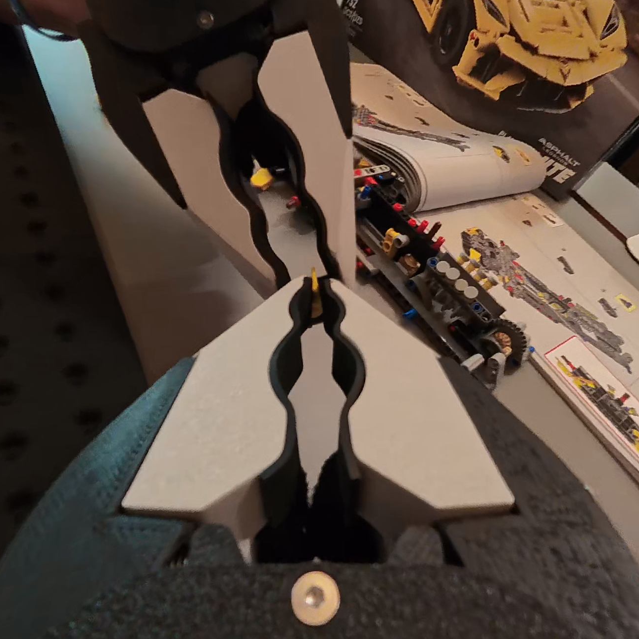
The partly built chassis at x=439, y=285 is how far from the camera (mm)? Approximately 266 millimetres.
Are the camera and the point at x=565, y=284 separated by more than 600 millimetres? No.
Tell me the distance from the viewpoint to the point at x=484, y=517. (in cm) Approximately 6.2 centimetres.
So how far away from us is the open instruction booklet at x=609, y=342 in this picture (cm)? Approximately 31.5 centimetres.
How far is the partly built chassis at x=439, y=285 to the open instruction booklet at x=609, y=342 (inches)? Approximately 6.4 inches.
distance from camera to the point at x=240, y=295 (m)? Approximately 0.236 metres.
